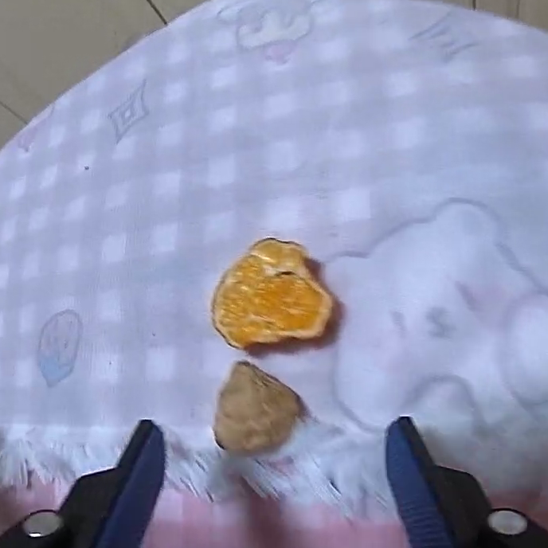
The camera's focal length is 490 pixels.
[INFO] the tan scrap measured width (cm): 2.5
[INFO] the tan scrap z distance from camera (cm): 13.8
[INFO] the peel z distance from camera (cm): 15.1
